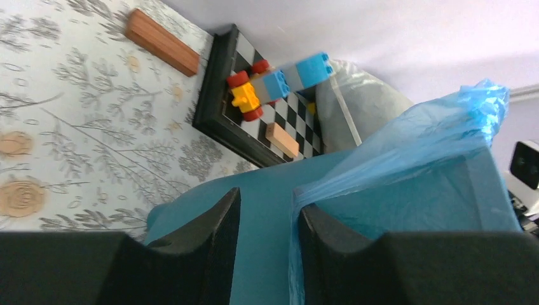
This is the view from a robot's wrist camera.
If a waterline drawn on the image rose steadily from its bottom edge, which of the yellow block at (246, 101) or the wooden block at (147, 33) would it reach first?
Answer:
the yellow block
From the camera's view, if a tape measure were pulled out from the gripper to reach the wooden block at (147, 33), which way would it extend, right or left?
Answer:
left
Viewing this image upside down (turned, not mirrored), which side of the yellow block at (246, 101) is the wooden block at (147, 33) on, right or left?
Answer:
right
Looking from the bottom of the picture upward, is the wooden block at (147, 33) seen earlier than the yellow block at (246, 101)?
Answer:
no
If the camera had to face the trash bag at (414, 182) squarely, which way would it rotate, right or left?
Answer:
right
